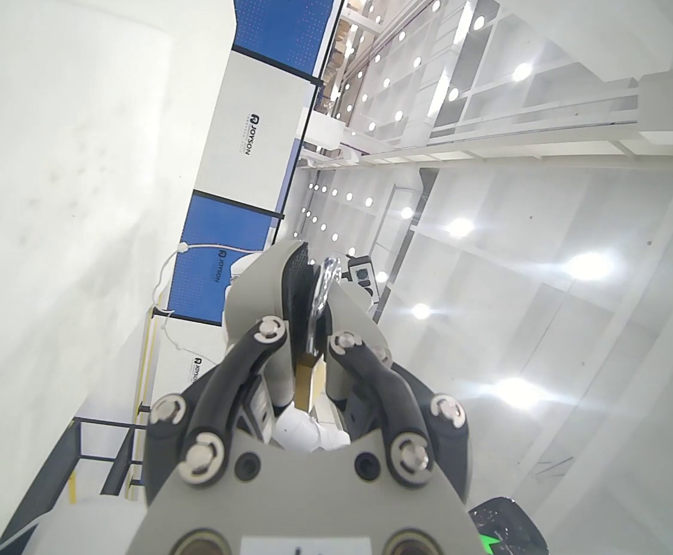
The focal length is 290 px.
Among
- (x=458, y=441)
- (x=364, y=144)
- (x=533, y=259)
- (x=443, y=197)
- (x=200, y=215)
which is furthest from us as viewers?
(x=364, y=144)

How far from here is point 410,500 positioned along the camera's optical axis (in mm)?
56

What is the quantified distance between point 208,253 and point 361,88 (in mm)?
6574

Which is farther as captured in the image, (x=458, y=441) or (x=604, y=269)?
(x=604, y=269)

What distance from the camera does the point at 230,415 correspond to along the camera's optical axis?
69mm

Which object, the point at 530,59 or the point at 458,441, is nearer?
the point at 458,441

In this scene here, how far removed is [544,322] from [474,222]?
1889 mm

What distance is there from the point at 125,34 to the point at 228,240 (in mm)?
3093

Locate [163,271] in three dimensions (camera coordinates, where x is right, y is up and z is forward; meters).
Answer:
(-0.364, 0.012, 0.568)

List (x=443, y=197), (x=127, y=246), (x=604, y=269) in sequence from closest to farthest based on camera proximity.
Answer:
(x=127, y=246) < (x=604, y=269) < (x=443, y=197)

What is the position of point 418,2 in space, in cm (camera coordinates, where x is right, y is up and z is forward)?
(165.8, 546.4, 532.9)

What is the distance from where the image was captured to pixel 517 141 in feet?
13.894

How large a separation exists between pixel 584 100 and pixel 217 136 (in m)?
4.723

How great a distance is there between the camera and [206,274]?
10.304 ft

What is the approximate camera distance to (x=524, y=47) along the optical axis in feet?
13.390

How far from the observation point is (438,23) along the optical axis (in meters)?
5.267

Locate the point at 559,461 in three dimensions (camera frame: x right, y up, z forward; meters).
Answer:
(3.065, -2.529, 3.937)

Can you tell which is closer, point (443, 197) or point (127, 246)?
point (127, 246)

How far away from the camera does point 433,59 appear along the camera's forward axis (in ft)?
16.898

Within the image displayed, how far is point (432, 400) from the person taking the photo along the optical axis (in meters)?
0.079

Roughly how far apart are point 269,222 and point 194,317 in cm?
147.6

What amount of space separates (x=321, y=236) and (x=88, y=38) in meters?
8.109

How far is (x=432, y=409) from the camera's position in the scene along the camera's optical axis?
0.077 metres
